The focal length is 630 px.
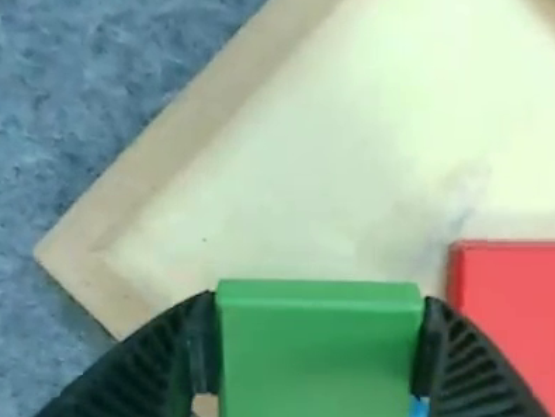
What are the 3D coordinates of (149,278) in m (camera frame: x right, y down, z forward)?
(-0.027, 0.015, 0.134)

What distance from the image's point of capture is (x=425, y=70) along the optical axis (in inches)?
5.02

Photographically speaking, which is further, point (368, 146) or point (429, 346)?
point (368, 146)

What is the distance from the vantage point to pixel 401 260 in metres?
0.133

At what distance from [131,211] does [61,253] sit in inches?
0.65

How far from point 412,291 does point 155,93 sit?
6.5 cm

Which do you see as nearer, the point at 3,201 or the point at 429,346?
the point at 429,346

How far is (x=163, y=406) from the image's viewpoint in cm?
9.4

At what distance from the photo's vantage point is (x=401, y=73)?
12.8cm

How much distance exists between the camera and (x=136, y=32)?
0.129 metres

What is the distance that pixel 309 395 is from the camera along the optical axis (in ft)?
0.383

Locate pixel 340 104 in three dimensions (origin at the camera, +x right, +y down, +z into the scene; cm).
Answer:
(1.3, -2.1, 12.9)

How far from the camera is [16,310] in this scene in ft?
0.453

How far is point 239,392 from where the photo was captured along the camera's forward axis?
0.117m

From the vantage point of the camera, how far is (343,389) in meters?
0.116

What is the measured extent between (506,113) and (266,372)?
0.070m

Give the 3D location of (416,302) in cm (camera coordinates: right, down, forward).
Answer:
(2.4, 1.6, 11.0)

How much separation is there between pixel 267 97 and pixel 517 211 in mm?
57

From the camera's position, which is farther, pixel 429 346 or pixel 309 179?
pixel 309 179

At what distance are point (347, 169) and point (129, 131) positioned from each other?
4.6 centimetres

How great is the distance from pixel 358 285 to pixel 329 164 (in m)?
0.028
